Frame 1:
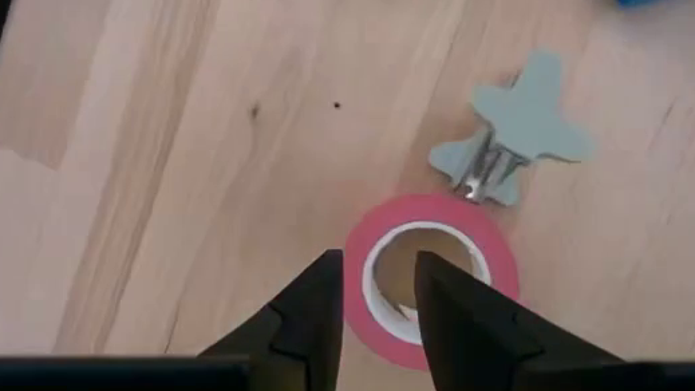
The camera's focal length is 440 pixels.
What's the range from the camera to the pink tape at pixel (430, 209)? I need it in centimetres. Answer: 15.5
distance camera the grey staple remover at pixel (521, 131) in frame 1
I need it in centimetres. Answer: 13.2
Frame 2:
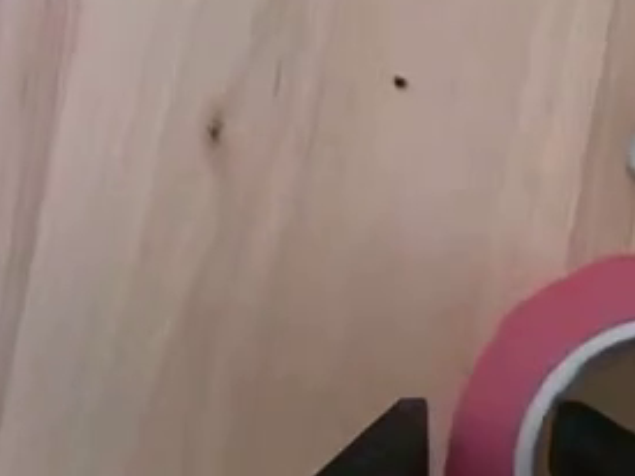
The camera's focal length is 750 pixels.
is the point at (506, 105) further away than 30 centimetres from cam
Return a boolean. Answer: False
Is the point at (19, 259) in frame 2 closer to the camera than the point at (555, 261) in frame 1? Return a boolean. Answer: True
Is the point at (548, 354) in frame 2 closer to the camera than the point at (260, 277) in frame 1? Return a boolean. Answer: True
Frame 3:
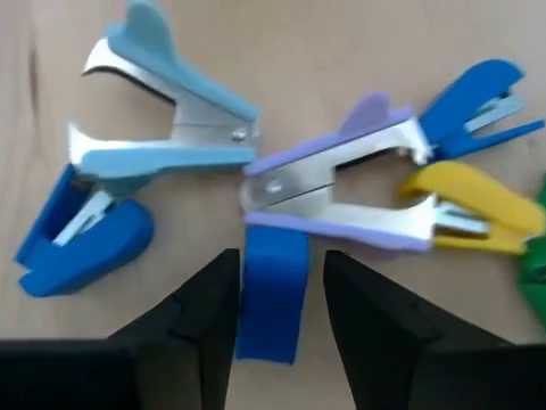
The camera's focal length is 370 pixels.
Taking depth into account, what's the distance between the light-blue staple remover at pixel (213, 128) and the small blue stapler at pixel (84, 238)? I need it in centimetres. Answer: 4.9
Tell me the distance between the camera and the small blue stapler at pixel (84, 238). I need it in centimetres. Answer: 10.2
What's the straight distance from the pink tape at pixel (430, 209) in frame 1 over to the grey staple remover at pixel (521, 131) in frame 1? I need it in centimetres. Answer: 4.1
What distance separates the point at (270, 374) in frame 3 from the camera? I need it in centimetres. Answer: 11.5
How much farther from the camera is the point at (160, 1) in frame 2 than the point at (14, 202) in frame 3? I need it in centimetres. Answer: 2.4
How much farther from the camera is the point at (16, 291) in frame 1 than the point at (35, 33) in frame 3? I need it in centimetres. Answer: 6.2
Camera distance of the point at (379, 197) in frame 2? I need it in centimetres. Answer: 12.9
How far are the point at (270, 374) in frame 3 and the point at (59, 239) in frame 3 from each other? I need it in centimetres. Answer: 7.5
